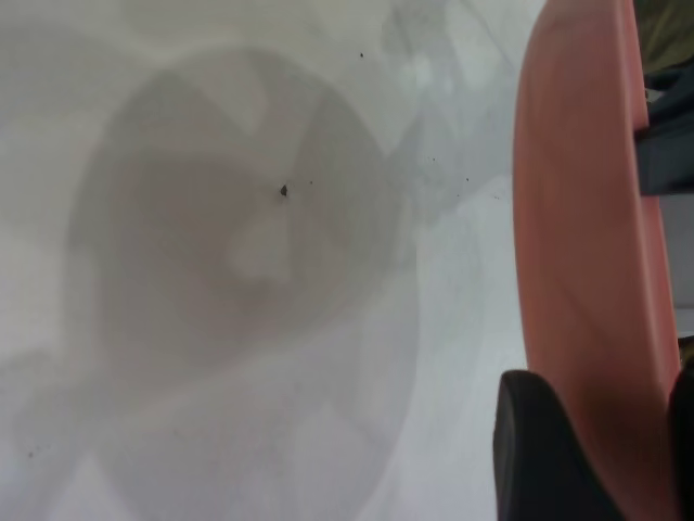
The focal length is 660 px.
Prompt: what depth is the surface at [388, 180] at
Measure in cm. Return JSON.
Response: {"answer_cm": 35}

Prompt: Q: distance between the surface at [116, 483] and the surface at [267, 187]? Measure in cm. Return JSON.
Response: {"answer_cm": 13}

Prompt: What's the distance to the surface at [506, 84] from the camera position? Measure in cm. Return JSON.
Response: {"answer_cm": 47}

